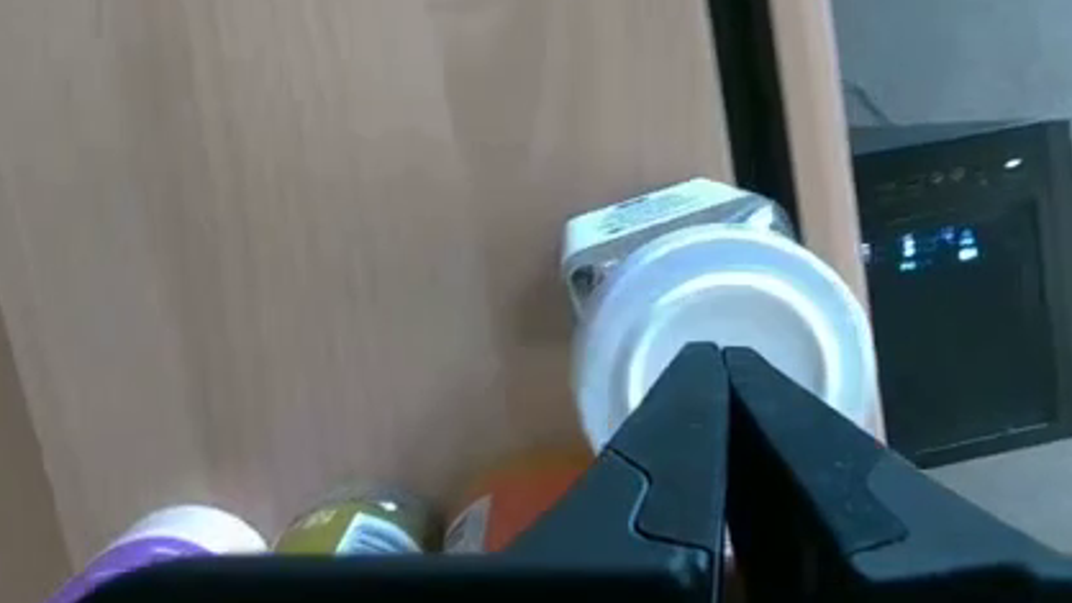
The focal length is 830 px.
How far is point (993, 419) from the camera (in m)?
0.59
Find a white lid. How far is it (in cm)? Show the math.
Pixel: (721, 283)
Endpoints: (575, 340), (867, 324)
Span in the image = √((867 − 575)² + (340 − 324)²) = 292 px
True span ≈ 4.1 cm
Distance from the camera = focal length × true span / span in the image = 830 × 4.1 / 292 = 11.7 cm
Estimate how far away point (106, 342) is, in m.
0.22
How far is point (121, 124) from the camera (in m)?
0.21
